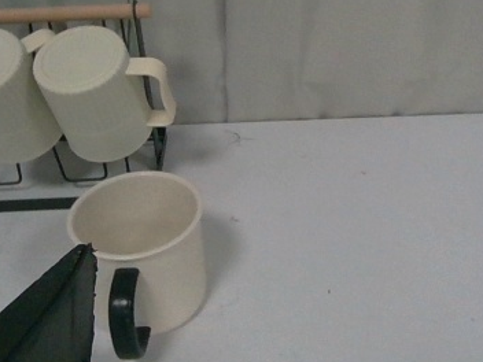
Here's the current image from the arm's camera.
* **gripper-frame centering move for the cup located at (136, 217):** 4 inches left, then 8 inches down
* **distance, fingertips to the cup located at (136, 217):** 14 inches
